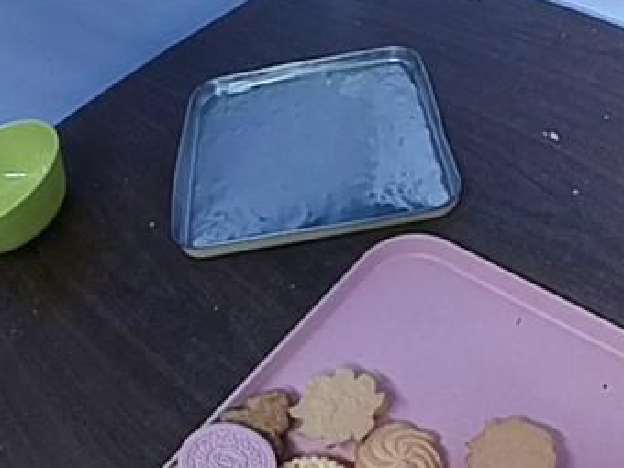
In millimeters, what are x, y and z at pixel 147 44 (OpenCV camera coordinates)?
(-176, -197, 623)

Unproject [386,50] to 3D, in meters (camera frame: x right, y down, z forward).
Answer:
(0.059, -0.149, 0.489)

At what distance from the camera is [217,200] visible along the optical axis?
418mm

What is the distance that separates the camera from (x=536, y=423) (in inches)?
10.83

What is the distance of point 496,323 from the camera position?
31.5cm

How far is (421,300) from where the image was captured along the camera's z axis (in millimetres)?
335

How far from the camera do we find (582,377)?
0.935 ft

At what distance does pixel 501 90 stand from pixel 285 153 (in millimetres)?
170

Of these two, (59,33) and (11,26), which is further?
(59,33)

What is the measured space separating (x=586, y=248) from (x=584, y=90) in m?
0.157

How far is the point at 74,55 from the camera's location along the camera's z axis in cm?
57.0

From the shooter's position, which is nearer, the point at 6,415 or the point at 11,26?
the point at 6,415

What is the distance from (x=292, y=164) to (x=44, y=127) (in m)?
0.191

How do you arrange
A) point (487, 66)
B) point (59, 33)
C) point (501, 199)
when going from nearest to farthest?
1. point (501, 199)
2. point (487, 66)
3. point (59, 33)

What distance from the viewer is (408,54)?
486 millimetres

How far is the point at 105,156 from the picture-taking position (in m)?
0.481

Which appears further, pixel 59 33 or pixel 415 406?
pixel 59 33

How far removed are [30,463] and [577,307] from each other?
0.311 m

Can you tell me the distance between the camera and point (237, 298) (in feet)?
1.195

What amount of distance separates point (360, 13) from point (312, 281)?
0.307 m

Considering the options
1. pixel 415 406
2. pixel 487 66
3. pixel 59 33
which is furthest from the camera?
pixel 59 33

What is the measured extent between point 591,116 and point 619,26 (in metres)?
0.143

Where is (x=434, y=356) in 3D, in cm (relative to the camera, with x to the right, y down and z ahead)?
(6.2, 6.3, 31.1)
